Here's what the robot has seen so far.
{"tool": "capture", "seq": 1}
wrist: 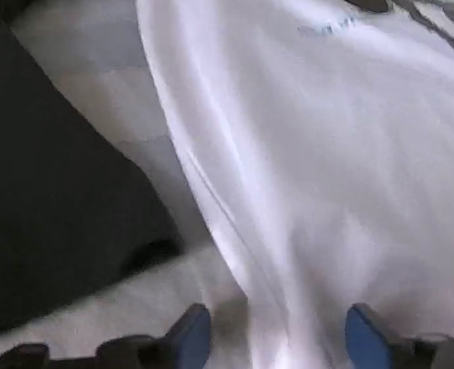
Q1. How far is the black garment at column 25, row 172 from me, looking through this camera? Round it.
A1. The camera sees the black garment at column 25, row 172 at a depth of 19 centimetres.

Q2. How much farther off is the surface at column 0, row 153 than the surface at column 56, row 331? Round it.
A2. Depth-wise, the surface at column 0, row 153 exceeds the surface at column 56, row 331 by 4 centimetres.

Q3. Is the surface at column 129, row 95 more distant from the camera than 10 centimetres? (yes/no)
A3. yes

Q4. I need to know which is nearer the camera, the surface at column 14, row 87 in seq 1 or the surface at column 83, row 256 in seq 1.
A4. Between the surface at column 14, row 87 in seq 1 and the surface at column 83, row 256 in seq 1, the one more in the foreground is the surface at column 83, row 256 in seq 1.

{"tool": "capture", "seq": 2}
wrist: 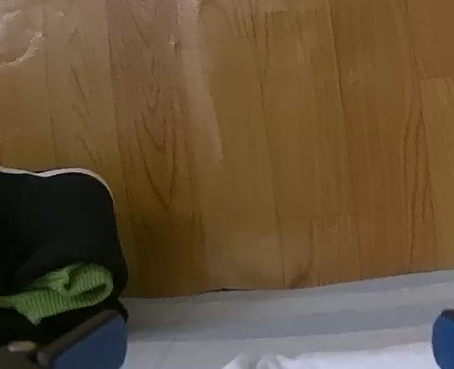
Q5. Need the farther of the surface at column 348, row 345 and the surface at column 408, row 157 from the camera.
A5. Of the surface at column 348, row 345 and the surface at column 408, row 157, the one with the larger depth is the surface at column 408, row 157.

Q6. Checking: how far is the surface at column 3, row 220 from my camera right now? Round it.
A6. Looking through the camera, the surface at column 3, row 220 is about 43 centimetres away.

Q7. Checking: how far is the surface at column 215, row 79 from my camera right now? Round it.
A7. From the lens, the surface at column 215, row 79 is about 55 centimetres away.

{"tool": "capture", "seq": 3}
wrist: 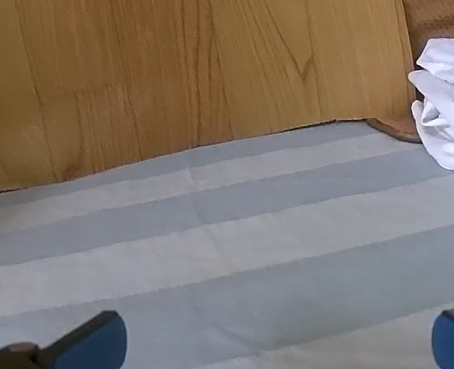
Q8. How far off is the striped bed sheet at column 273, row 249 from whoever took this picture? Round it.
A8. The striped bed sheet at column 273, row 249 has a depth from the camera of 28 centimetres.

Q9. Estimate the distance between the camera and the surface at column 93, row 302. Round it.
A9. The depth of the surface at column 93, row 302 is 26 centimetres.

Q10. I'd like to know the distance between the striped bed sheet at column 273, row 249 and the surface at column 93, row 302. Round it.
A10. The straight-line distance between the striped bed sheet at column 273, row 249 and the surface at column 93, row 302 is 11 centimetres.

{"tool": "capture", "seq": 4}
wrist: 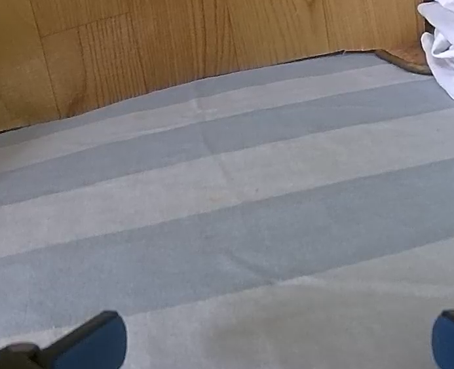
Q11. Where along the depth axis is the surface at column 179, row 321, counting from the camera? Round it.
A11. The camera depth at the surface at column 179, row 321 is 20 centimetres.

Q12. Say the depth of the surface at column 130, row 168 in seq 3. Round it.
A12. The estimated depth of the surface at column 130, row 168 in seq 3 from the camera is 44 centimetres.

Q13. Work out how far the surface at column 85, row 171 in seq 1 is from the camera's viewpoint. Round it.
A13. The camera is separated from the surface at column 85, row 171 in seq 1 by 19 centimetres.

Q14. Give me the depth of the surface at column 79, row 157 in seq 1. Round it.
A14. The camera sees the surface at column 79, row 157 in seq 1 at a depth of 20 centimetres.

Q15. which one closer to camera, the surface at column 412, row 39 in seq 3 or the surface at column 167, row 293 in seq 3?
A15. From the camera's viewpoint, the closer of the surface at column 412, row 39 in seq 3 and the surface at column 167, row 293 in seq 3 is the surface at column 167, row 293 in seq 3.

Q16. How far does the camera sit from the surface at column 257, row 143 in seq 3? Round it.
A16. From the lens, the surface at column 257, row 143 in seq 3 is about 45 centimetres away.

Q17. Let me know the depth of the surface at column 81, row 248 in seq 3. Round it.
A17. The range from the camera to the surface at column 81, row 248 in seq 3 is 32 centimetres.

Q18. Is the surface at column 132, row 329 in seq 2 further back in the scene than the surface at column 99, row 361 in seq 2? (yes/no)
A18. yes

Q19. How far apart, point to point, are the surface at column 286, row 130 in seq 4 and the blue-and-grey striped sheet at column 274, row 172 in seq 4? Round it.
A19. The straight-line distance between the surface at column 286, row 130 in seq 4 and the blue-and-grey striped sheet at column 274, row 172 in seq 4 is 5 centimetres.

